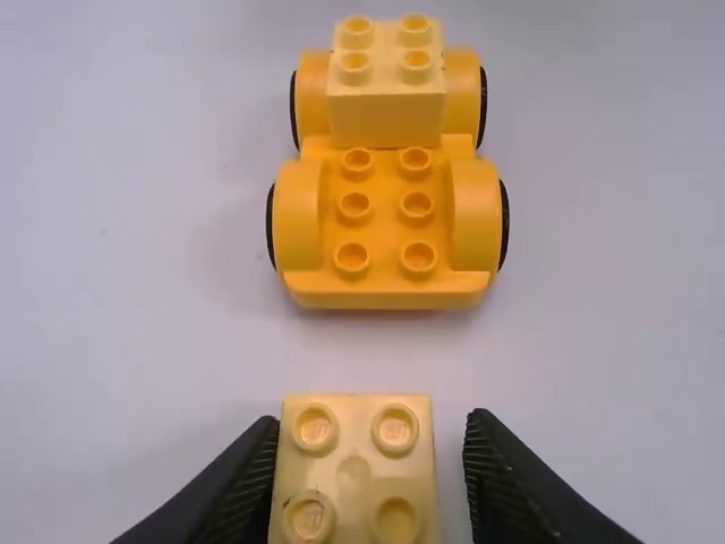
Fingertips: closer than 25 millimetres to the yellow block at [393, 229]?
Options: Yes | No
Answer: No
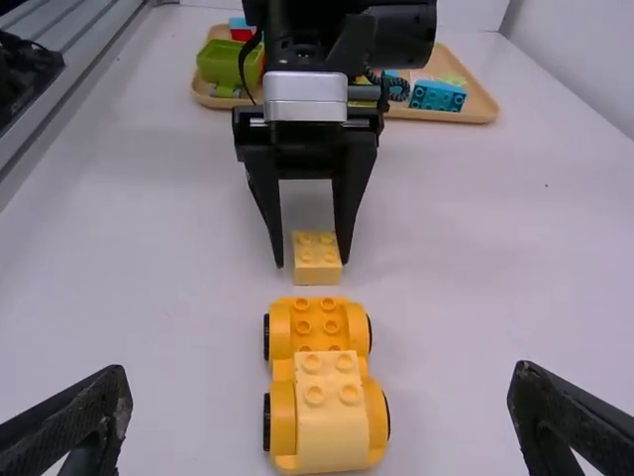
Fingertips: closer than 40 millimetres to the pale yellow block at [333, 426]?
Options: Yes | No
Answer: No
